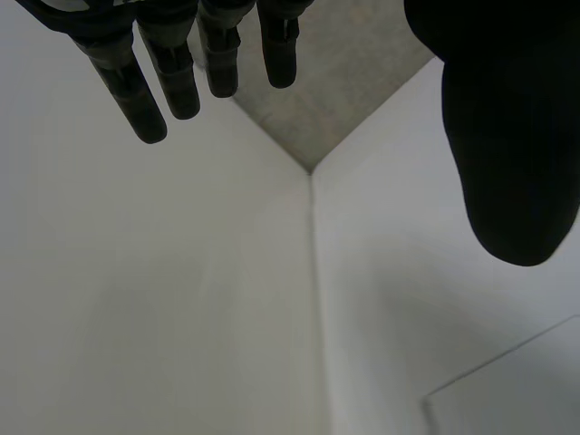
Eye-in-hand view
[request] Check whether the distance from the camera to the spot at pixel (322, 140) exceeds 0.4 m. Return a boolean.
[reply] True
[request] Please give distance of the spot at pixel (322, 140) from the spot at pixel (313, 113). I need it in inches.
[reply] 2 in
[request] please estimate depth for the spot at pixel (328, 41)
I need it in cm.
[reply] 61 cm or so.
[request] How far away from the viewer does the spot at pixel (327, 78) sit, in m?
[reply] Estimated at 0.64 m.
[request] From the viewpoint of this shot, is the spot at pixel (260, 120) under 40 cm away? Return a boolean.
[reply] False
